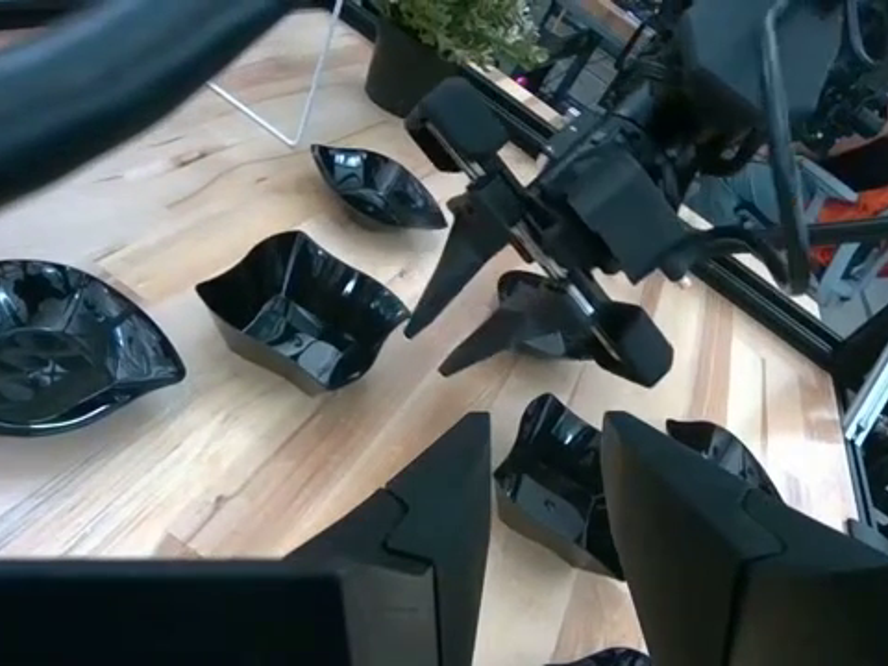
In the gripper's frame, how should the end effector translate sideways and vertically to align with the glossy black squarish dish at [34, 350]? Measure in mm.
207 mm left, 35 mm down
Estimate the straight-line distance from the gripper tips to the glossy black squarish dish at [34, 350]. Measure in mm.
251 mm
